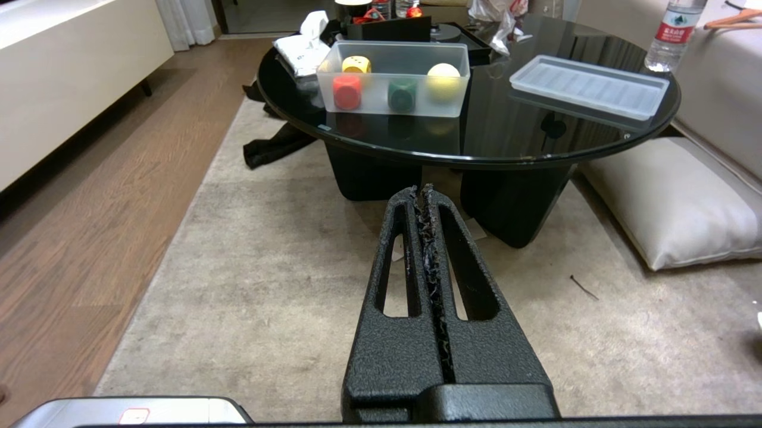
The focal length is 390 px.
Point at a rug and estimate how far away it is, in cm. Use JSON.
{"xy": [239, 334], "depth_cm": 82.8}
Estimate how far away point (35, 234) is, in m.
1.084
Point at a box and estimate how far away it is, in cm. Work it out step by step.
Pixel: (395, 90)
Edge pixels: (318, 76), (468, 80)
Apparent span = sqrt((468 - 318)**2 + (80 - 76)**2) = 150 px
Actual span ~ 24.9 cm
Distance from the camera = focal length * actual span / apparent span = 390 * 24.9 / 150 = 64.7 cm
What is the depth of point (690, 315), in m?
0.850
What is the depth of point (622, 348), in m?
0.793
